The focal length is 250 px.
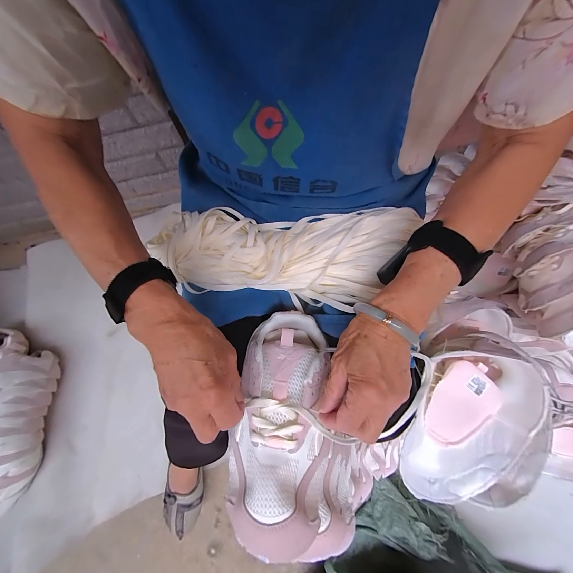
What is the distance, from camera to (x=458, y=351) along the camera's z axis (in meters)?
0.34

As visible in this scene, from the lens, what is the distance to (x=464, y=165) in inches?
26.66

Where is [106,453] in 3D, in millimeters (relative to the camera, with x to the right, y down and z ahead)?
(-472, 439, 653)

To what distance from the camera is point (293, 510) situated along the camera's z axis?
22.7 cm

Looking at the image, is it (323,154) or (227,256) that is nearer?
(323,154)

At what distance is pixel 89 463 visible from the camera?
0.65m

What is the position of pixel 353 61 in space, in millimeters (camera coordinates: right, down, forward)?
(49, -164, 181)

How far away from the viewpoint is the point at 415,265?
226 millimetres

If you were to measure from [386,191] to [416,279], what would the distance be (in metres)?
0.15

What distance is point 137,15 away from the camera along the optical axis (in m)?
0.17

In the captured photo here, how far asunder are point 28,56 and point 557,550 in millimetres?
1202

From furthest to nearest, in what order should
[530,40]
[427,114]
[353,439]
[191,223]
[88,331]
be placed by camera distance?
[88,331], [191,223], [353,439], [427,114], [530,40]

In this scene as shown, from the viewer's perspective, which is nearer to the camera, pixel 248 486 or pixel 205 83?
pixel 205 83

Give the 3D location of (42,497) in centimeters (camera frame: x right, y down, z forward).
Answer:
(-59.1, 51.3, 60.3)

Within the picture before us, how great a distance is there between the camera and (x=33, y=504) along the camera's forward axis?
0.60 m

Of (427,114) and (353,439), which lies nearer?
(427,114)

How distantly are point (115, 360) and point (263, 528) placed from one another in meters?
0.69

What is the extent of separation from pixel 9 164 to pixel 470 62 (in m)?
0.89

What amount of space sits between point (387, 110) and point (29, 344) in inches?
38.36

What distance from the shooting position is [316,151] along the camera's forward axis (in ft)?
0.80

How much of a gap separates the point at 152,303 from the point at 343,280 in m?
0.21

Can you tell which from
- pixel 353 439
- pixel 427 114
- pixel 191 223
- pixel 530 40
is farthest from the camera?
pixel 191 223

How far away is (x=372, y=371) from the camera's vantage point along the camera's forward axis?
206 millimetres
